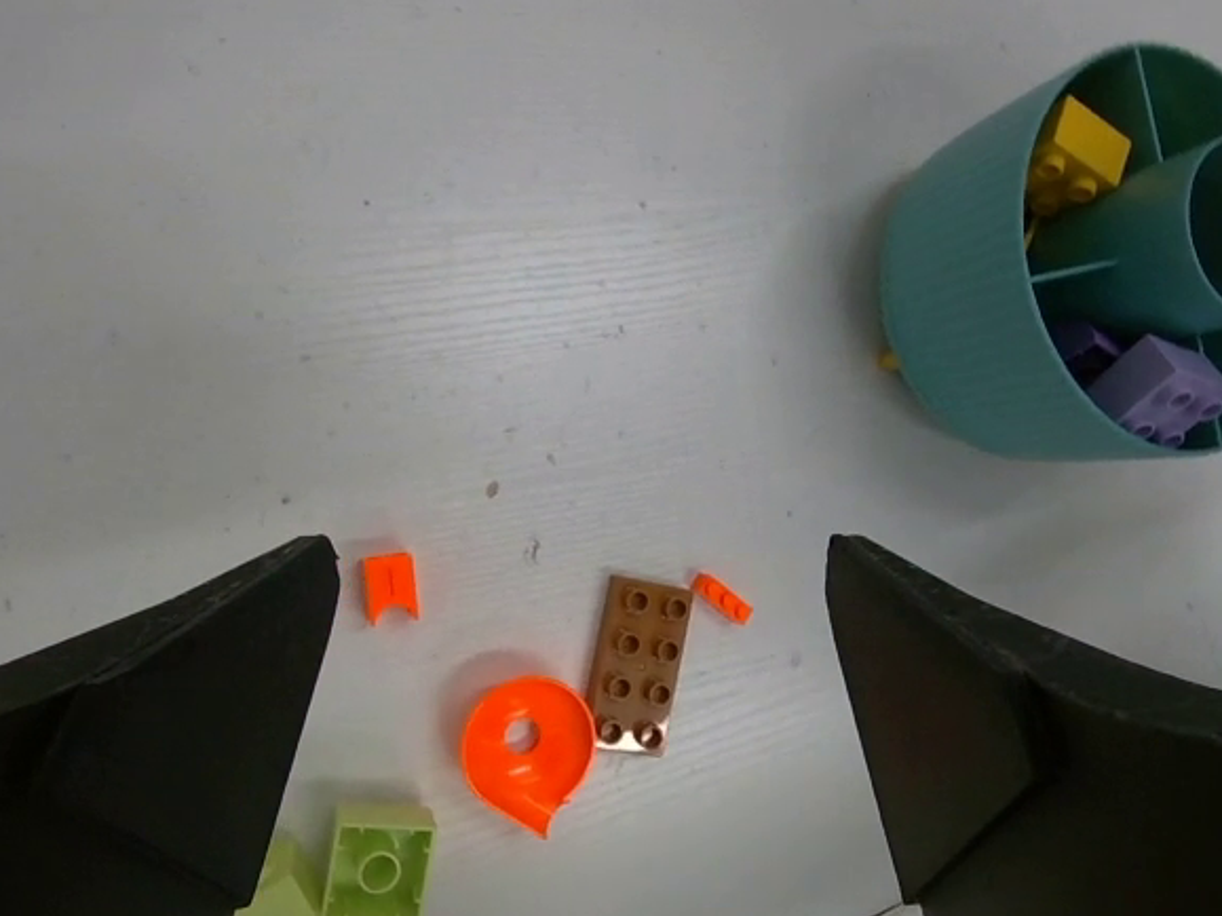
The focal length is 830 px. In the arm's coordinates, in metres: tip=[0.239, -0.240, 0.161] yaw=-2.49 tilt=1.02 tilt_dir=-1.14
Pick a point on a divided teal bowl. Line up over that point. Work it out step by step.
Divided teal bowl: at (969, 340)
Spot straight below the gripper: (449, 546)
Offset right in the picture ~ 0.177 m
Offset up in the picture ~ 0.072 m
Picture right, in the arm's axes = (cos(yaw), sin(yaw)) = (cos(-2.49), sin(-2.49)) = (-0.795, -0.606)
Picture up, in the arm's axes = (-sin(yaw), cos(yaw)) = (0.606, -0.795)
Move = offset right * picture right + offset up * picture up = 0.177 * (-0.795, -0.606) + 0.072 * (0.606, -0.795) = (-0.097, -0.165) m
Goal = tip + move = (0.239, -0.240) + (-0.097, -0.165) = (0.142, -0.405) m
Length of the move = sqrt((-0.097)**2 + (-0.165)**2) = 0.191 m
Lined up before the move (within 0.02 m)? 0.191 >= 0.02, so no
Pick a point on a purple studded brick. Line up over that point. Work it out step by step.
Purple studded brick: at (1087, 351)
Spot straight below the gripper: (449, 546)
Offset right in the picture ~ 0.212 m
Offset up in the picture ~ 0.066 m
Picture right, in the arm's axes = (cos(yaw), sin(yaw)) = (cos(-2.49), sin(-2.49)) = (-0.795, -0.606)
Picture up, in the arm's axes = (-sin(yaw), cos(yaw)) = (0.606, -0.795)
Move = offset right * picture right + offset up * picture up = 0.212 * (-0.795, -0.606) + 0.066 * (0.606, -0.795) = (-0.129, -0.181) m
Goal = tip + move = (0.239, -0.240) + (-0.129, -0.181) = (0.110, -0.421) m
Length of the move = sqrt((-0.129)**2 + (-0.181)**2) = 0.222 m
Lined up before the move (within 0.02 m)? 0.222 >= 0.02, so no
